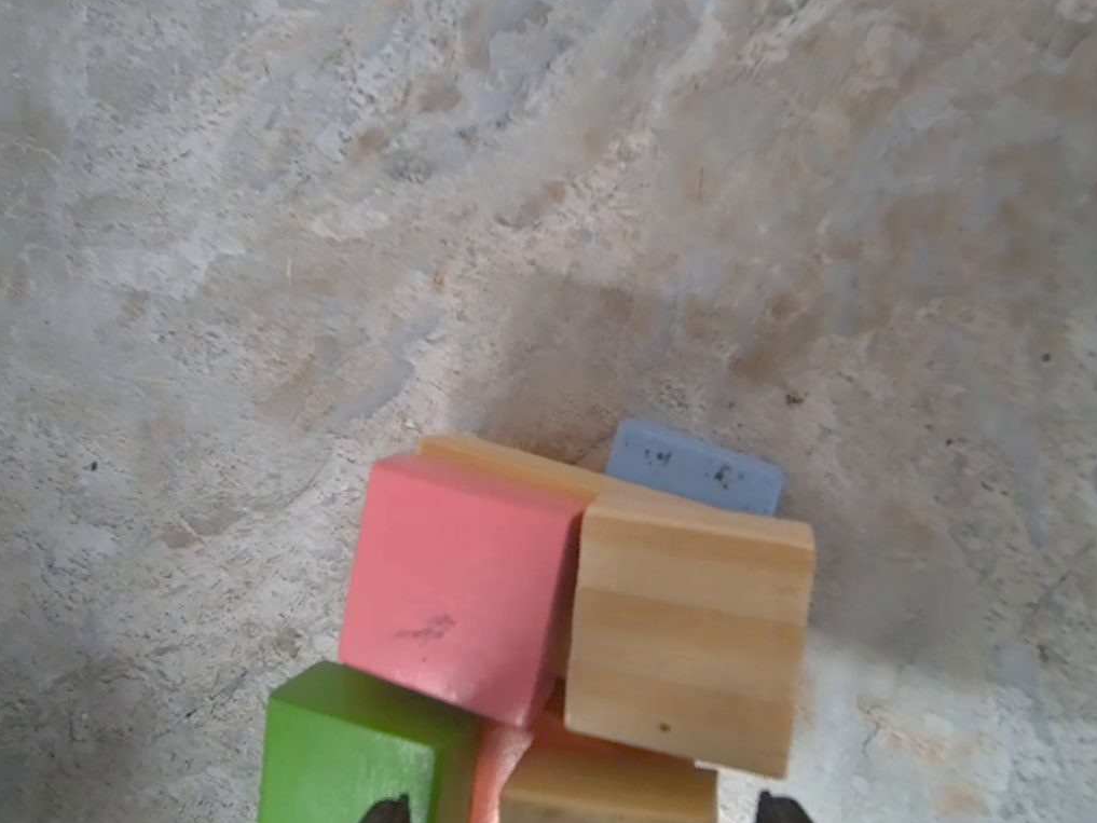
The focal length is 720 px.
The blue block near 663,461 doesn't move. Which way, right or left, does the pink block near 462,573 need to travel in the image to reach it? right
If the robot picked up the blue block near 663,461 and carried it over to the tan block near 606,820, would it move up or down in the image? down
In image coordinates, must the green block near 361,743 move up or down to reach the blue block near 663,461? up
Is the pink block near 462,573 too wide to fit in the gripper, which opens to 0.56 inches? yes
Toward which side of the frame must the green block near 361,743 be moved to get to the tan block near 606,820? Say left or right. right
